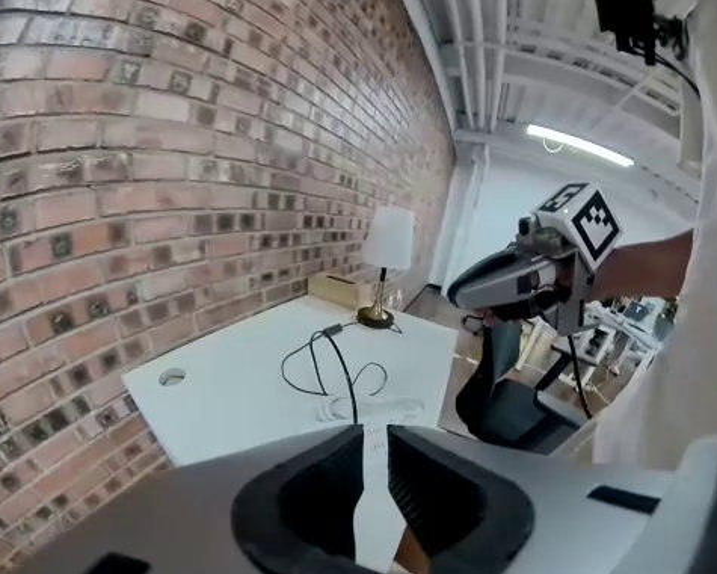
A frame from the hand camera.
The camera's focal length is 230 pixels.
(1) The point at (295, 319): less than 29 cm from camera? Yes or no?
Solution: no
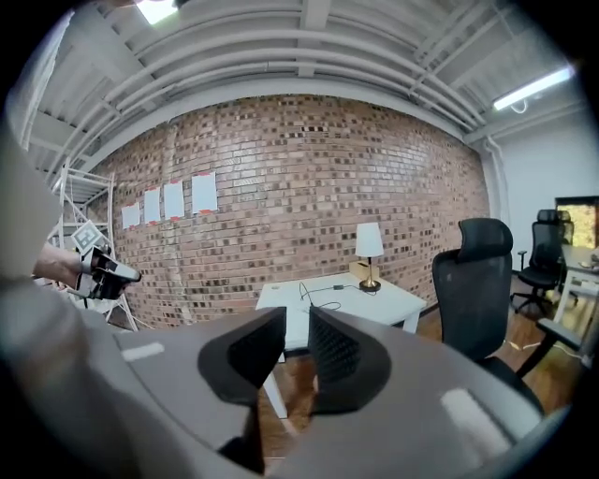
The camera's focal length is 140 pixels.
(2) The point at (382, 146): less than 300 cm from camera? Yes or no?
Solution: yes
